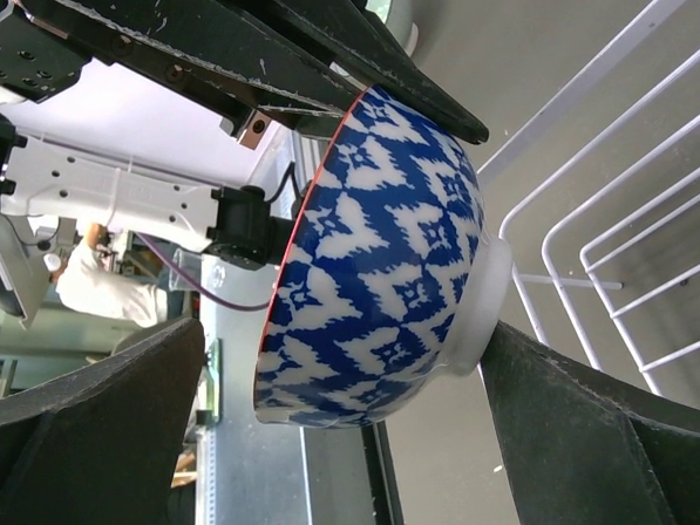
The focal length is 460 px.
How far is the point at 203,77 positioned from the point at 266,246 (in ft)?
1.354

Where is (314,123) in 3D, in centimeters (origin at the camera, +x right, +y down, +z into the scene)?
(-1.4, -5.5, 18.1)

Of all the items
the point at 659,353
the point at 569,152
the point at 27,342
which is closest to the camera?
the point at 659,353

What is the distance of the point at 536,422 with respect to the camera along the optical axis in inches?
4.11

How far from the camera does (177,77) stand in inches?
5.98

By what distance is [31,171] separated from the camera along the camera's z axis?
1.379ft

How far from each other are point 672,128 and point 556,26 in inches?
5.18

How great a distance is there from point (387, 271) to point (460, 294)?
2.5 cm

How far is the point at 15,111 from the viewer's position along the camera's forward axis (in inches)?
28.60

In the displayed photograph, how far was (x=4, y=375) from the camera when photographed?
428.8 cm

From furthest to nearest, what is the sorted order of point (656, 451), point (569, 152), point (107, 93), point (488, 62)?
point (107, 93), point (488, 62), point (569, 152), point (656, 451)

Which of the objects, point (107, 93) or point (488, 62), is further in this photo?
point (107, 93)

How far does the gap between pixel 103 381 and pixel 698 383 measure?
0.260m

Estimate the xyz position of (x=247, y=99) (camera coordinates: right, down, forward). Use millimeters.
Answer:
(-37, -59, 167)

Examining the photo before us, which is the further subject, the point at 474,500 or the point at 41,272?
the point at 41,272

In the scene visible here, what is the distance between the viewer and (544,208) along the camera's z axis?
31.9 centimetres

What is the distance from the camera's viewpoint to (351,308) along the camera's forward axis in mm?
105

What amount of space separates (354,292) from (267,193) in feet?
2.440

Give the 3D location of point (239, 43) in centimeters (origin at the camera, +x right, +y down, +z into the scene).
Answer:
(-3.1, -6.1, 12.8)

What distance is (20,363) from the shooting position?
4.352 m

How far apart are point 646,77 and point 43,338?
5.252 meters

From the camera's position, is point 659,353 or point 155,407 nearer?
point 155,407

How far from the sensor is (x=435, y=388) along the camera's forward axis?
1.254ft
